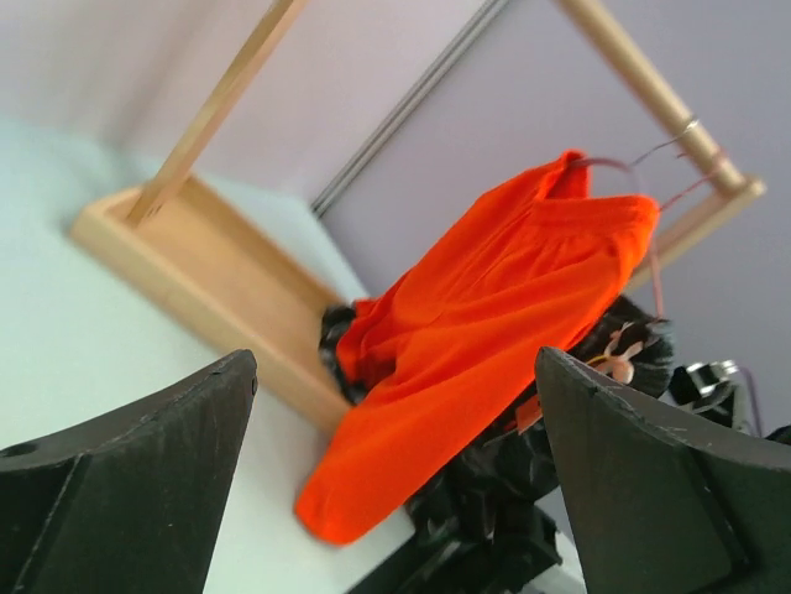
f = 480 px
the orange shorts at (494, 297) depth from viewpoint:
52 cm
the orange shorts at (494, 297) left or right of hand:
right
